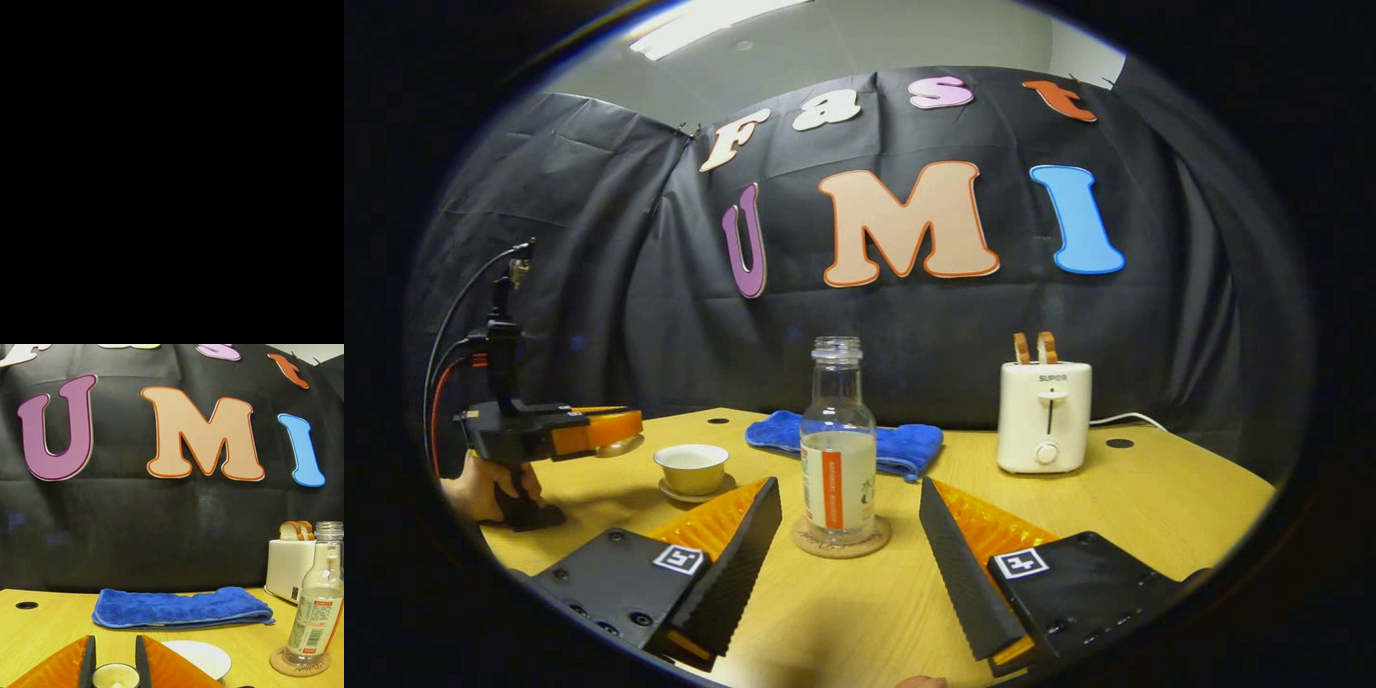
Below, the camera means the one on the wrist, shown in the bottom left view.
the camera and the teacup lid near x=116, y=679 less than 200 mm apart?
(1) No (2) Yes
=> 2
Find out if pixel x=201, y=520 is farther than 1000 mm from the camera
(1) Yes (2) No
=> 2
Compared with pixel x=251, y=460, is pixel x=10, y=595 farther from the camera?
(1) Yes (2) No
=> 2
